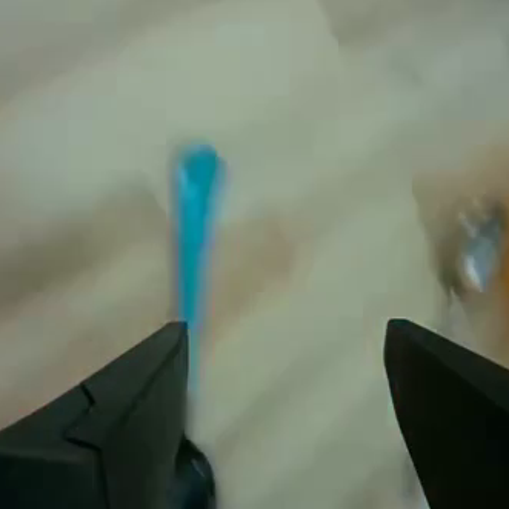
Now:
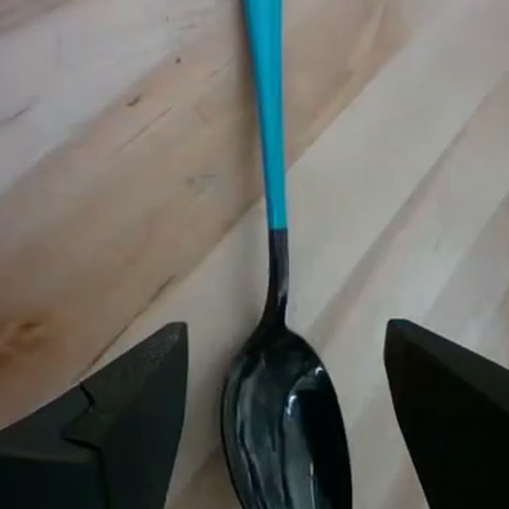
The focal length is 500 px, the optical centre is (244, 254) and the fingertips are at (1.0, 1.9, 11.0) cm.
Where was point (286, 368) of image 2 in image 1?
[186, 469]
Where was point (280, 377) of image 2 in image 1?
[181, 475]
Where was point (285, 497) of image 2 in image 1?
out of view
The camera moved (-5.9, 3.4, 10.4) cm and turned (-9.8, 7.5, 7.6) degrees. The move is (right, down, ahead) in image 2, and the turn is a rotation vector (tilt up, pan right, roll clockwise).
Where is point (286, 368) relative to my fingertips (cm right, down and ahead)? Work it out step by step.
Same point in image 1: (186, 469)
Lens distortion: small
Corrected for the turn = (186, 469) rotated by (9.8, -7.5, -7.6) degrees = (146, 387)
Parallax in x = 146 - 286 = -140 px
Pixels from centre = 146 - 244 = -98 px
Depth = (focal length * move right - pixels from centre * move ahead) / parallax = (500 * (-5.9) - (-98) * 10.4) / (-140) = (-2950 - (-1019.2)) / (-140) = -1930.8 / (-140) = 13.8 cm
Right of the camera = (x - centre x) * depth / focal length = (286 - 244) * 13.8 / 500 = 1.2 cm
Down from the camera = (y - centre y) * depth / focal length = (368 - 254) * 13.8 / 500 = 3.1 cm
Offset = (right, down, depth) - fingertips = (1.2, 3.1, 13.8) - (1.0, 1.9, 11.0) = (0.2, 1.2, 2.8) cm
Is that point where the fingertips would close? no
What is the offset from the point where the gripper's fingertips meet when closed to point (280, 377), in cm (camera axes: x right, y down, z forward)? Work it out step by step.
Same point in image 1: (181, 475)
Lens distortion: small
Corrected for the turn = (181, 475) rotated by (9.8, -7.5, -7.6) degrees = (142, 393)
Parallax in x = 142 - 280 = -138 px
Pixels from centre = 142 - 244 = -102 px
Depth = (focal length * move right - pixels from centre * move ahead) / parallax = (500 * (-5.9) - (-102) * 10.4) / (-138) = (-2950 - (-1060.8)) / (-138) = -1889.2 / (-138) = 13.7 cm
Right of the camera = (x - centre x) * depth / focal length = (280 - 244) * 13.7 / 500 = 1.0 cm
Down from the camera = (y - centre y) * depth / focal length = (377 - 254) * 13.7 / 500 = 3.4 cm
Offset = (right, down, depth) - fingertips = (1.0, 3.4, 13.7) - (1.0, 1.9, 11.0) = (0.0, 1.5, 2.7) cm
Is that point where the fingertips would close? no
